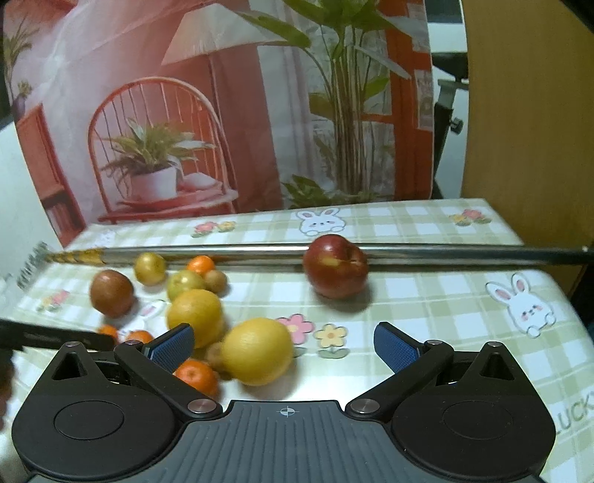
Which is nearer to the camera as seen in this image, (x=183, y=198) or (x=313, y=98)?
(x=313, y=98)

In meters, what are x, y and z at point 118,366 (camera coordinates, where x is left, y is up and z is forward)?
(0.056, -0.035, 0.077)

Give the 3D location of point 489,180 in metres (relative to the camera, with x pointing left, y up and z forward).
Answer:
(-0.376, 0.149, 0.394)

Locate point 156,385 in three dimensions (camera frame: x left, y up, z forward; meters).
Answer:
(0.035, -0.034, 0.064)

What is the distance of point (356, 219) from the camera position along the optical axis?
16.63 inches

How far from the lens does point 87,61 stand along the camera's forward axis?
0.435 m

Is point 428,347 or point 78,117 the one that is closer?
point 428,347

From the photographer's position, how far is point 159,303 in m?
0.330

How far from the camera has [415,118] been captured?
525mm

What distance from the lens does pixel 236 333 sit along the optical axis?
0.212 metres

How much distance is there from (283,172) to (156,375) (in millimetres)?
627

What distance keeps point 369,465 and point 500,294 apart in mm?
311

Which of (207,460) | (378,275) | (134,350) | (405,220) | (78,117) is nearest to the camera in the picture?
(207,460)

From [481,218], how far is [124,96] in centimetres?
80.7

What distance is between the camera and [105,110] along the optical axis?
0.528m

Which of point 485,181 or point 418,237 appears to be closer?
point 418,237

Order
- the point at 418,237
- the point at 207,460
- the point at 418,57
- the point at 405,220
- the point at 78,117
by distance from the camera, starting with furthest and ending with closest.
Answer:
the point at 78,117 → the point at 418,57 → the point at 405,220 → the point at 418,237 → the point at 207,460

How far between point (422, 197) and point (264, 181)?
1.318ft

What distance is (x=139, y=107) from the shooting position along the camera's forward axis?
1.752 feet

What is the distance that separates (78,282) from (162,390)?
1.541 ft

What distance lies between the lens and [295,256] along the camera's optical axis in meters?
0.334

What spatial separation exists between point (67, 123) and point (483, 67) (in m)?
0.988

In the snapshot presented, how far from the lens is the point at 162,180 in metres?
0.659
